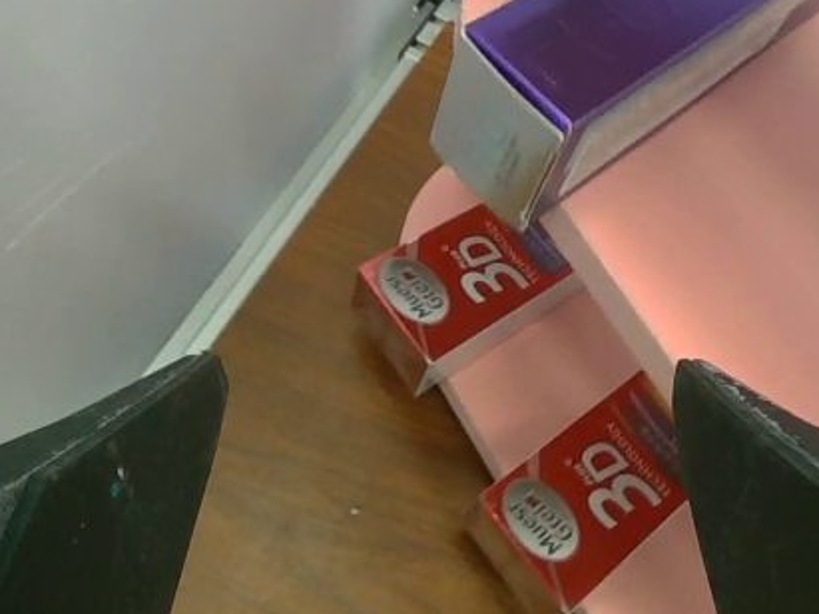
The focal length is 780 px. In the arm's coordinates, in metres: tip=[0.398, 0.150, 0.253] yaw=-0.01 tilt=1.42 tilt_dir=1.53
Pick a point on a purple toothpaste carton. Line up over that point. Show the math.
Purple toothpaste carton: at (676, 4)
Going straight down, the gripper lands at: (351, 590)
Gap right in the image ≈ 0.062 m
Gap up in the image ≈ 0.118 m
Image right, in the arm's axes = (cos(yaw), sin(yaw)) = (cos(-0.01), sin(-0.01)) = (1.000, -0.010)
Image up, in the arm's axes = (-sin(yaw), cos(yaw)) = (0.010, 1.000)
Move = gap right × image right + gap up × image up = 0.062 × (1.000, -0.010) + 0.118 × (0.010, 1.000) = (0.063, 0.117) m
New position = tip + move = (0.398, 0.150) + (0.063, 0.117) = (0.461, 0.267) m
Length of the move = √(0.063² + 0.117²) = 0.133 m
Already lined up (within 0.02 m)? 0.133 ≥ 0.02, so no
